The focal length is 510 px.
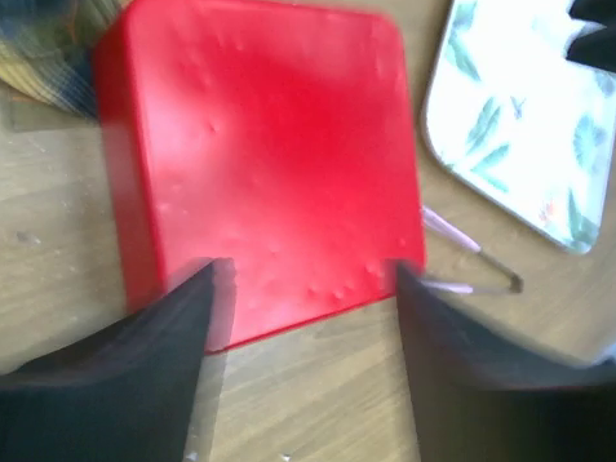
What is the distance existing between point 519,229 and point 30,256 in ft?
1.455

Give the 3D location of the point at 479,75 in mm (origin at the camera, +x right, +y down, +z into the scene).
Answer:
(165, -149, 470)

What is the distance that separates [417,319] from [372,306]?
312 millimetres

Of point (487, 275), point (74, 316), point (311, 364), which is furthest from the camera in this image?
point (487, 275)

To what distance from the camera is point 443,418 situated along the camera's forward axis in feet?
0.229

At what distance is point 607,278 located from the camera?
62.7 cm

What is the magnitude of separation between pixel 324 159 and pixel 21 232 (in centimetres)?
16.7

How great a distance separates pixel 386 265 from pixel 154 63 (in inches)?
7.09

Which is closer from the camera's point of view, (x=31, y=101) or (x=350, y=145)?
(x=31, y=101)

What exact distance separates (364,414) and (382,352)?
4.9 centimetres

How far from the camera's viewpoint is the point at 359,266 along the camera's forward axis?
30.9 cm

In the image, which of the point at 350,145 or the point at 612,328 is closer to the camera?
the point at 350,145

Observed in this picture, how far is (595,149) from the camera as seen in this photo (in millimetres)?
599

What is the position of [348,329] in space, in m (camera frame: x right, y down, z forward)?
(0.031, 0.075, 0.391)

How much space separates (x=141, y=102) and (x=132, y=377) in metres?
0.184

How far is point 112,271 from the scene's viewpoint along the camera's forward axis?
294mm

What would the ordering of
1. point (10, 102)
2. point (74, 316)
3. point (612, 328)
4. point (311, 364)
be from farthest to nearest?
point (612, 328), point (311, 364), point (74, 316), point (10, 102)

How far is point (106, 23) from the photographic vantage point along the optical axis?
0.282 metres

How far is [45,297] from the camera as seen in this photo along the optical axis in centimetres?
27.5

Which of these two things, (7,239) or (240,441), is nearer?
(7,239)

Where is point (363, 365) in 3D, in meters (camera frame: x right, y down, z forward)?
(0.044, 0.105, 0.400)

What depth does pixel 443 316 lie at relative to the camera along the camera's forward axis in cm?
9.8

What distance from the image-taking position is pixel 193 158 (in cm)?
24.8
